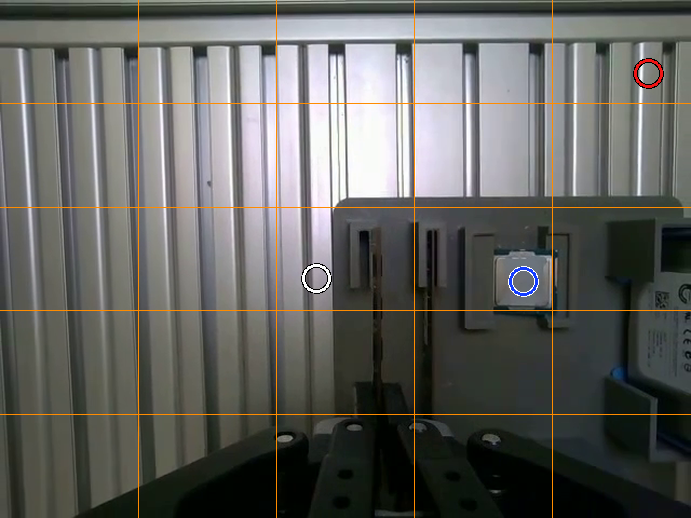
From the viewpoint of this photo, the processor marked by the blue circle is 9.4 in away.
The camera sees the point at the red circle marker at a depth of 9.8 in.
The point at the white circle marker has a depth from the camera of 9.9 in.
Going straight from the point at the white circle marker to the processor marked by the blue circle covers 4.6 in.
